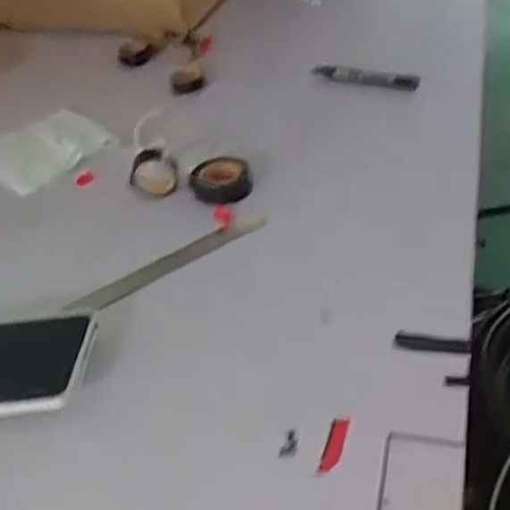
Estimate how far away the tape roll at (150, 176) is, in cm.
62.4
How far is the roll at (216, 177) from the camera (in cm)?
62.1
